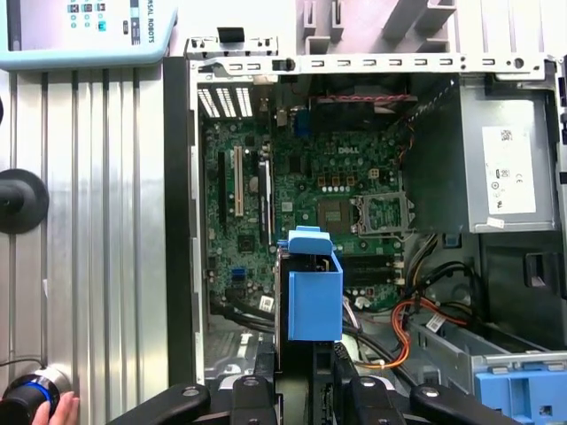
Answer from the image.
For this image, determine the depth of the spot at pixel (437, 380). I need it in metres.
0.355
Is the spot at pixel (258, 251) located more distant from the camera compared to the spot at pixel (304, 297)? Reply YES or NO.
YES
Which one is deeper in the image, the spot at pixel (403, 107) or the spot at pixel (91, 116)?
spot at pixel (91, 116)
For this image, determine the depth of the spot at pixel (31, 371). I need it in metres.
0.425
Between the spot at pixel (258, 251) and the spot at pixel (403, 107), what's the distance? I need it in metres.
0.232
